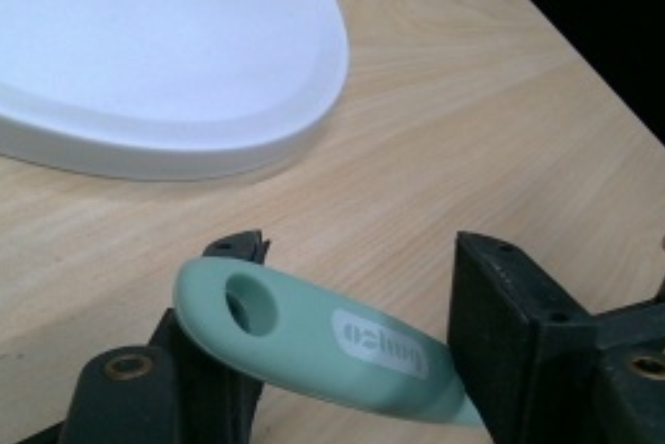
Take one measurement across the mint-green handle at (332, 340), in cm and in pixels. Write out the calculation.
Actual span ≈ 1.7 cm
Edges: (311, 394), (349, 301)
Apparent span = √((349 - 311)² + (394 - 301)²) = 100 px
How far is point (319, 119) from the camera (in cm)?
19.5
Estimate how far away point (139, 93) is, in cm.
15.5
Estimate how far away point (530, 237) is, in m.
0.254
